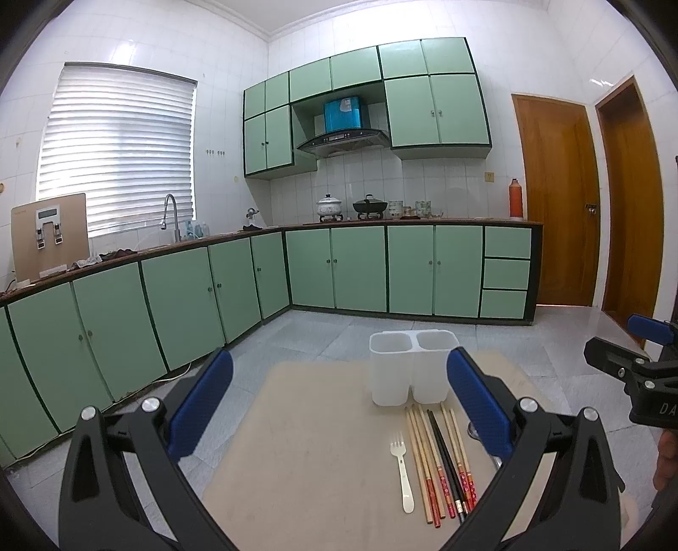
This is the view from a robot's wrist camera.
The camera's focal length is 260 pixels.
<question>Tell me the distance from the viewpoint to the spot at (x=399, y=384). I need it in metres.</question>
<answer>0.42</answer>
<question>Now find how far the spot at (x=254, y=200) is from the spot at (x=263, y=306). I need it in metres.</question>
<answer>1.28</answer>
<question>How far from the camera would you say the spot at (x=168, y=99) is, in metres?</question>
<answer>1.49</answer>
<question>What depth does the camera see the spot at (x=495, y=459) at, in metres?</question>
<answer>0.26</answer>
<question>What is the distance between the camera and the spot at (x=190, y=347), in metres?</question>
<answer>1.42</answer>
<question>Tell me by how much the spot at (x=254, y=200) is farther from the camera than the spot at (x=263, y=306). I need it in metres.</question>
<answer>0.58</answer>
